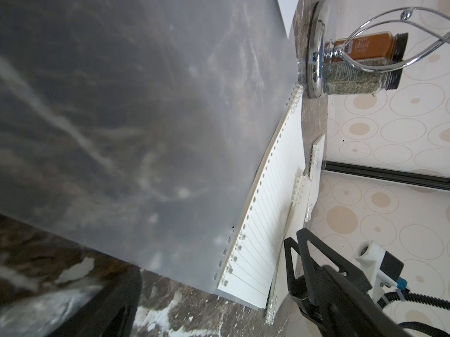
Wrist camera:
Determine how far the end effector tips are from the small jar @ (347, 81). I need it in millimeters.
368

